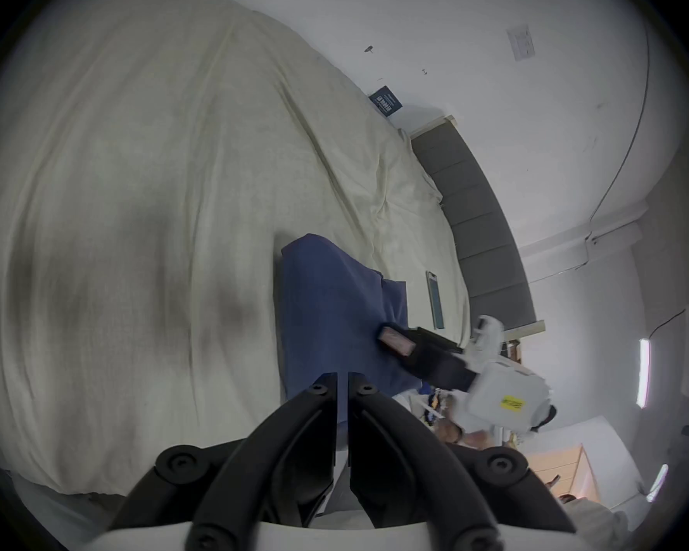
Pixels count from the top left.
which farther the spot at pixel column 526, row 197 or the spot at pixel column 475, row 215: spot at pixel column 526, row 197
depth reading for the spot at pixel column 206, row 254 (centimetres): 15.7
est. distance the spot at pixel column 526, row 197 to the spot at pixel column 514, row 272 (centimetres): 198.3
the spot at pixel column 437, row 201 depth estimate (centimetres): 88.6
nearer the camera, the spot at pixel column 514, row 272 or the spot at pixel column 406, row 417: spot at pixel column 406, row 417
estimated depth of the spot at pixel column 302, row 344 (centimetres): 19.0
